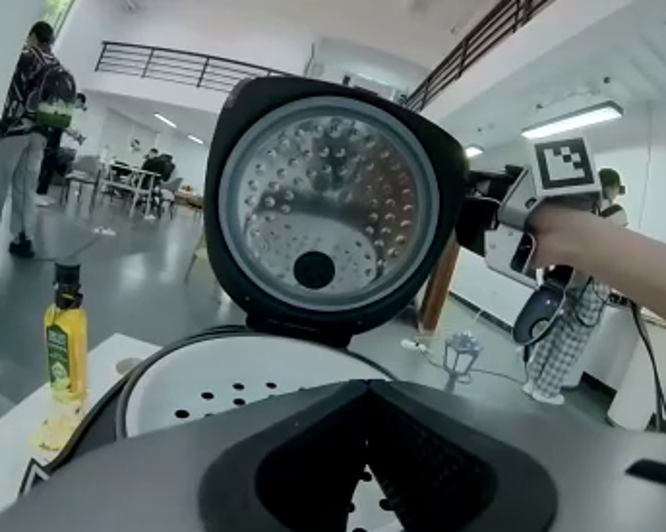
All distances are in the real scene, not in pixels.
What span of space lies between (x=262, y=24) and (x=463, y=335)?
25.246 feet

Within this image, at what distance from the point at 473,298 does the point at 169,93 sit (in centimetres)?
744.6

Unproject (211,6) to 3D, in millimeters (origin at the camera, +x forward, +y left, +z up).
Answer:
(5122, 2995, 5937)

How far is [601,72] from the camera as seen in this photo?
149.0cm

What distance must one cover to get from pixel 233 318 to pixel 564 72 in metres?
3.232

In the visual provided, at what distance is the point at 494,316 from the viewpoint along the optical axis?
353.8cm

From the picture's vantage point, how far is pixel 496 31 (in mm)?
2357

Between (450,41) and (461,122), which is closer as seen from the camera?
(461,122)

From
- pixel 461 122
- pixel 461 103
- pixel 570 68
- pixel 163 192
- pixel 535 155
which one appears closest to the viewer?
pixel 535 155

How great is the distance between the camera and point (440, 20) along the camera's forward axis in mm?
5232

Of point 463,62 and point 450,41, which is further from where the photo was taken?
point 450,41

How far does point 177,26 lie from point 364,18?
4.484m

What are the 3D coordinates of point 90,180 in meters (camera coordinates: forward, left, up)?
(3.769, 3.792, 1.219)

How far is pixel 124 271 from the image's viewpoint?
2181 mm

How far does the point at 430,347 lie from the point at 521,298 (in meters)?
1.641

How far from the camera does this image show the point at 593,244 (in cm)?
21.0

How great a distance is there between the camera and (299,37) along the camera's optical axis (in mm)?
5589

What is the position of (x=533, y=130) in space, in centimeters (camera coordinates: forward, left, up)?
(244.9, -209.0, 140.0)

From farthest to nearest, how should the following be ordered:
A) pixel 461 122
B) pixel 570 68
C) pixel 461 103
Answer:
pixel 461 122
pixel 461 103
pixel 570 68

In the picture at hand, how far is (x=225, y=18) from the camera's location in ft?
17.249

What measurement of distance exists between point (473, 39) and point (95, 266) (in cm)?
488.7

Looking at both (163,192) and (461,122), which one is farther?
(163,192)

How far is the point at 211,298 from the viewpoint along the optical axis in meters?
2.254
